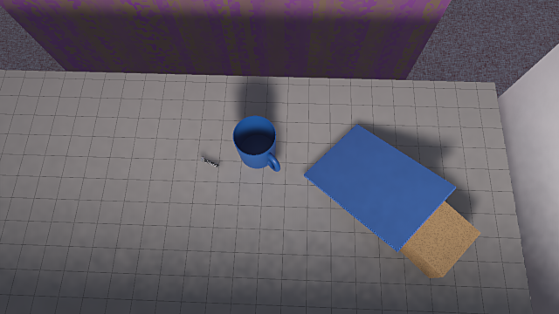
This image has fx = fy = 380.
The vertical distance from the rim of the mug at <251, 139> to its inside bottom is 7.6 centimeters.
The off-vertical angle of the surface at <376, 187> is 71°.
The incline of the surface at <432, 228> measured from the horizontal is 0°.
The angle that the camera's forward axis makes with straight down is 19°.
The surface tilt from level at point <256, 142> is 0°.
